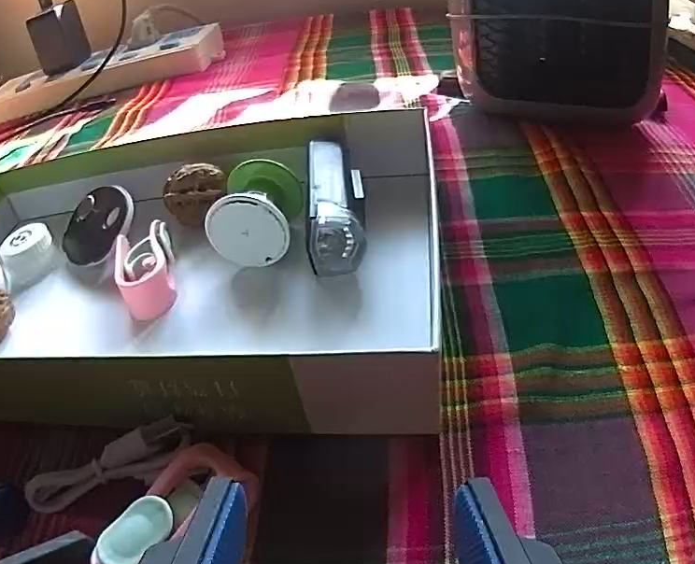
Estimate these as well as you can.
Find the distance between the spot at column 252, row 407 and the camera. 0.156 m
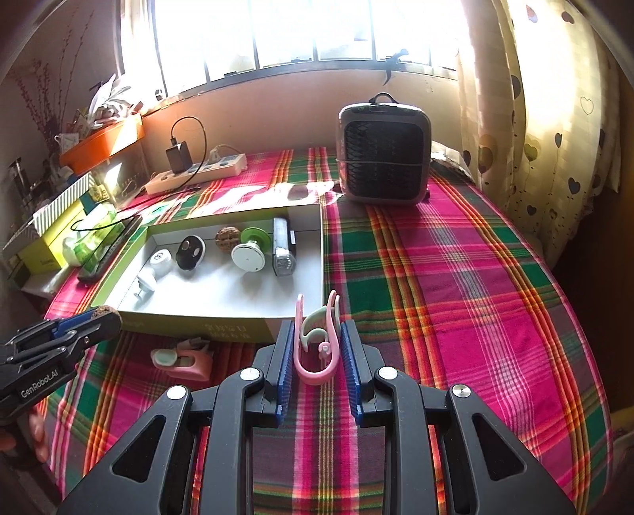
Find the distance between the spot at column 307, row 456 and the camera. 0.117 m
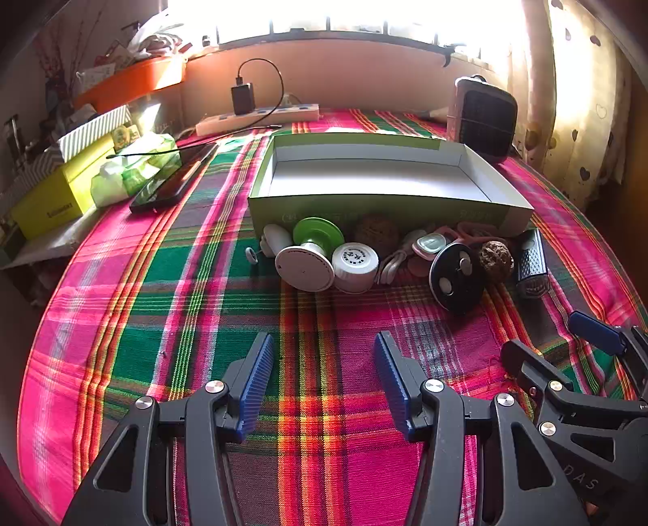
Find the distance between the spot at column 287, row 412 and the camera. 0.102 m
